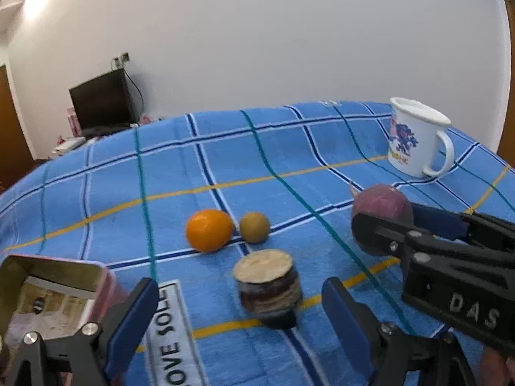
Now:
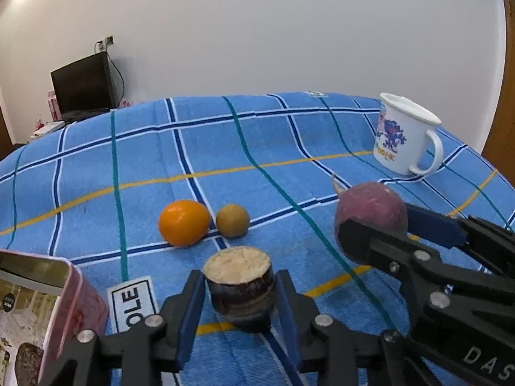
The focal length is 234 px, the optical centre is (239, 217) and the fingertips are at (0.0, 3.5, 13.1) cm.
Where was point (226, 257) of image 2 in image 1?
[254, 259]
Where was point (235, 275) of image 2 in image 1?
[261, 274]
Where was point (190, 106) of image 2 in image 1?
[210, 121]
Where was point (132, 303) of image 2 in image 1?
[161, 304]
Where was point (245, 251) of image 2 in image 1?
[271, 253]
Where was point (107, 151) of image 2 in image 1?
[133, 166]
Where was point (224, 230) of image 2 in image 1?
[247, 236]
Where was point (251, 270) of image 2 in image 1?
[275, 269]
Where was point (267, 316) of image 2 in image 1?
[292, 313]
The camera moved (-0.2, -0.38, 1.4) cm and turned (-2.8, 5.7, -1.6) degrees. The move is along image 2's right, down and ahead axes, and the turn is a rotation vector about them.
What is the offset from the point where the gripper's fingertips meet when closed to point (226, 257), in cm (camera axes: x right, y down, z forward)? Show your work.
In image 1: (254, 259)
Lens distortion: small
With the camera's turn undone = (254, 259) rotated by (2.8, -5.7, 1.6) degrees = (230, 247)
Shift in y = 247 - 257 = -10 px
Pixels from centre = 247 - 217 = 30 px
Depth = (focal length * move down - pixels from centre * move ahead) / shift = (234 * (-0.38) - 30 * 1.4) / (-10) = (-88.92 - 42) / (-10) = -130.92 / (-10) = 13.1 cm
Right of the camera = (x - centre x) * depth / focal length = (226 - 239) * 13.1 / 234 = -0.7 cm
Down from the camera = (y - centre y) * depth / focal length = (257 - 217) * 13.1 / 234 = 2.2 cm
Offset = (right, down, depth) - fingertips = (-0.7, 2.2, 13.1) - (0.0, 3.5, 13.1) = (-0.7, -1.3, 0.0) cm
Between the fingers? maybe
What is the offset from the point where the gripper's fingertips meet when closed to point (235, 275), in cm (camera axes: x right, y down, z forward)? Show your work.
In image 1: (261, 274)
Lens distortion: too large to triangulate
Depth ≈ 11.8 cm
Right of the camera = (x - centre x) * depth / focal length = (235 - 239) * 11.8 / 234 = -0.2 cm
Down from the camera = (y - centre y) * depth / focal length = (275 - 217) * 11.8 / 234 = 2.9 cm
Offset = (right, down, depth) - fingertips = (-0.2, 2.9, 11.8) - (0.0, 3.5, 13.1) = (-0.2, -0.6, -1.3) cm
Between the fingers? yes
